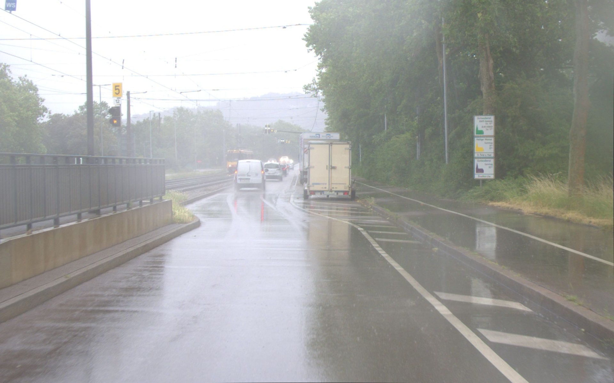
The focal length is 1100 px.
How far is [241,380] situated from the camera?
7712 millimetres

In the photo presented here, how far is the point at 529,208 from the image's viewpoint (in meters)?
31.2

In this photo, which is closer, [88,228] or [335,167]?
[88,228]

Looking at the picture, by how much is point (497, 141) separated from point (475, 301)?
5.71 m

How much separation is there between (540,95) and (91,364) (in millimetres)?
32632

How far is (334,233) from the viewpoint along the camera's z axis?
48107mm

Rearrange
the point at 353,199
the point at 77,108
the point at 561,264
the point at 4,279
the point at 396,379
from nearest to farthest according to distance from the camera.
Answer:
the point at 396,379, the point at 4,279, the point at 77,108, the point at 561,264, the point at 353,199

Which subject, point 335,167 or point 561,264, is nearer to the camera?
point 561,264

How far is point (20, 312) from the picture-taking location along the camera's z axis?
10.8 m

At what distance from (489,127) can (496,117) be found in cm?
44

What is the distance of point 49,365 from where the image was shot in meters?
8.33

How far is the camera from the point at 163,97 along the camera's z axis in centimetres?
2932

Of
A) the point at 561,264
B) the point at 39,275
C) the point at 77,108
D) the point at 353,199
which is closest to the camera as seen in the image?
the point at 39,275

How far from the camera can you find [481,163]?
1533 inches

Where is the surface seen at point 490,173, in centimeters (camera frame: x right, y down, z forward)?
(661, -49, 3907)

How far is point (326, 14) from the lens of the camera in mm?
79208

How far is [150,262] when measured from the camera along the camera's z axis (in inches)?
657

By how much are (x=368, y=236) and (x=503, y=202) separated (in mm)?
5924

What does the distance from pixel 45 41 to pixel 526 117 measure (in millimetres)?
18178

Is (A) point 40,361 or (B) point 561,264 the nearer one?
(A) point 40,361

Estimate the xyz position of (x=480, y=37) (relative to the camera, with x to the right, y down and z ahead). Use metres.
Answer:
(7.05, -6.00, 43.90)

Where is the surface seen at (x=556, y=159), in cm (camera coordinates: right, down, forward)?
(875, -96, 3815)

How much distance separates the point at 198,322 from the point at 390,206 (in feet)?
89.6
